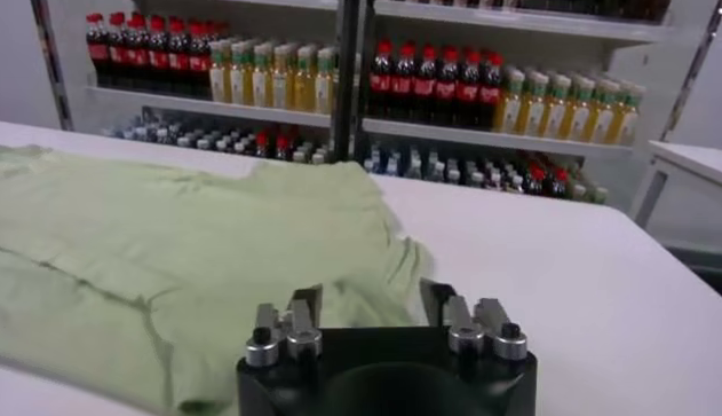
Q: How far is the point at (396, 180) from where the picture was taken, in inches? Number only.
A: 22.4
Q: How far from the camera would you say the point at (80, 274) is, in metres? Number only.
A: 0.309
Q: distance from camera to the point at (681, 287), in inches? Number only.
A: 15.1
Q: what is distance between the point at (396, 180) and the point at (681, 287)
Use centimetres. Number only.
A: 35.5
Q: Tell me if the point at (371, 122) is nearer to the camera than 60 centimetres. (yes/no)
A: no
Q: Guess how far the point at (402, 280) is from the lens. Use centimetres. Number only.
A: 34.7
